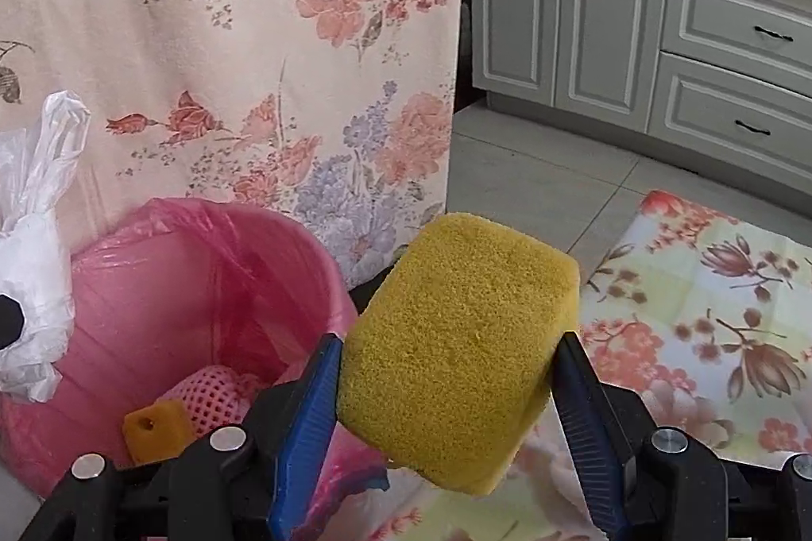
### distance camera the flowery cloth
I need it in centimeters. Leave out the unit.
33.2

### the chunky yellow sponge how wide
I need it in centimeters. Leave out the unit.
4.9

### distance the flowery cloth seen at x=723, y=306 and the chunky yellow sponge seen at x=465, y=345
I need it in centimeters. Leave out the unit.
30.6

